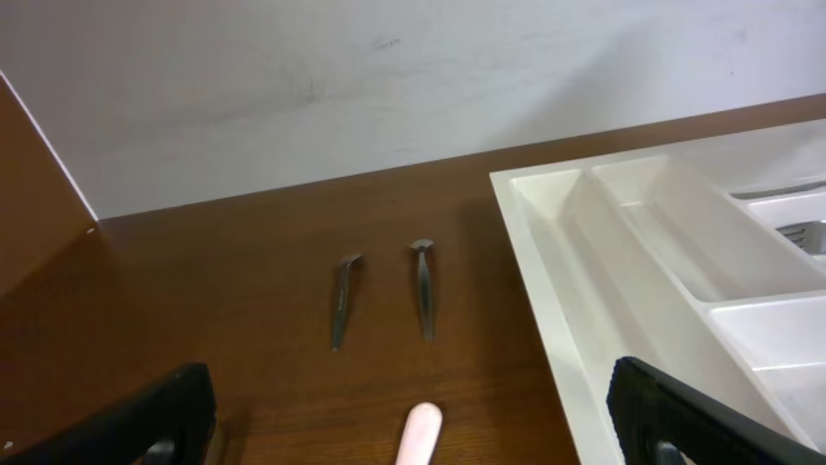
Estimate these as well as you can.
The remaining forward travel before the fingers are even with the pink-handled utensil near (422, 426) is 107 millimeters.
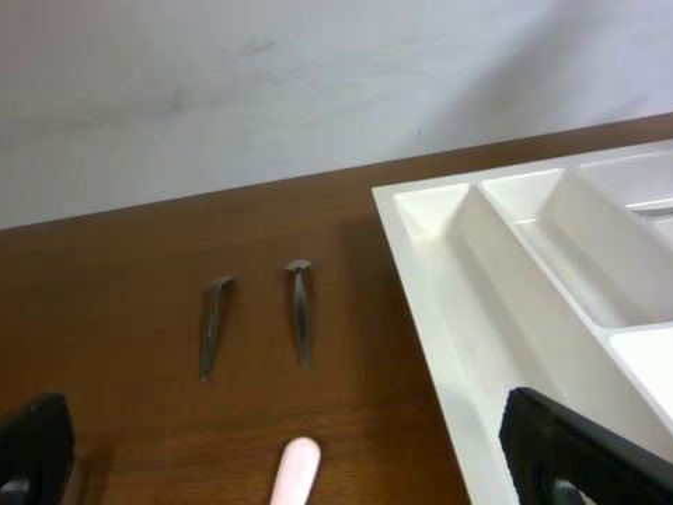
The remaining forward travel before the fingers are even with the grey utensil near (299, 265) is 312 millimeters.
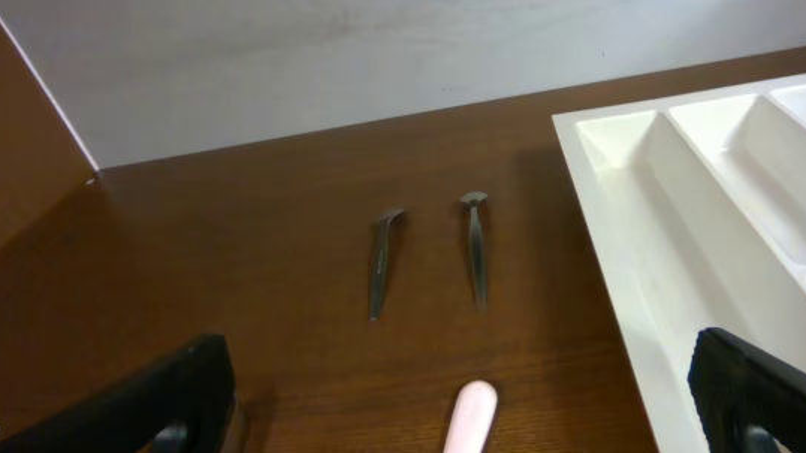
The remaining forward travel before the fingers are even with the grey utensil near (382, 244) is 266 millimeters.
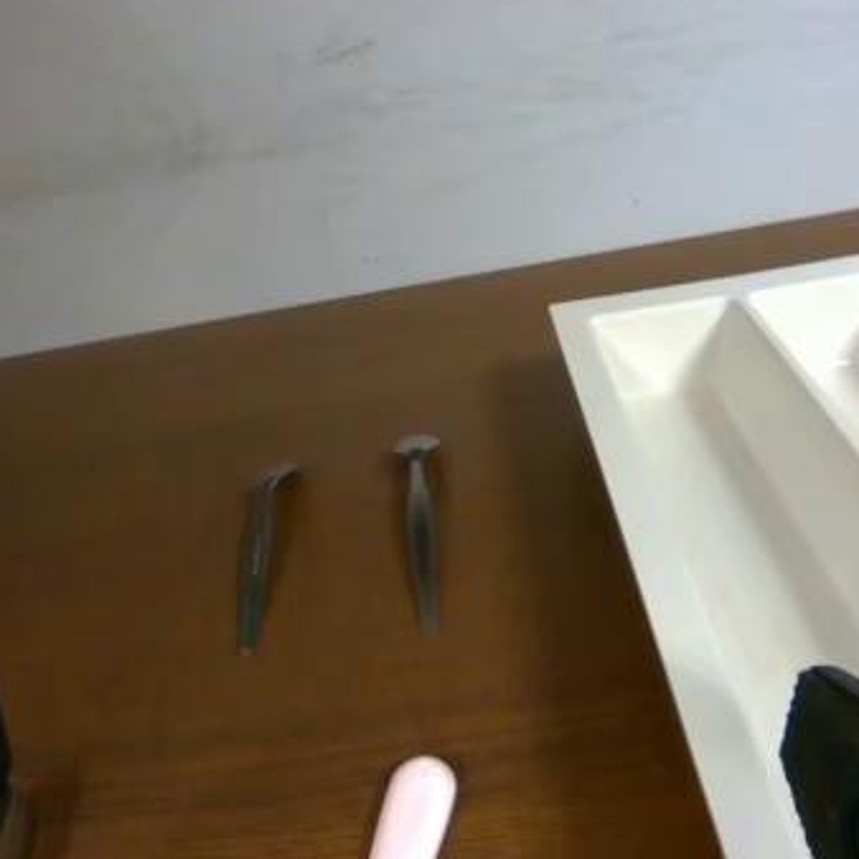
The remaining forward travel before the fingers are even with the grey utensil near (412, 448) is 311 millimeters.
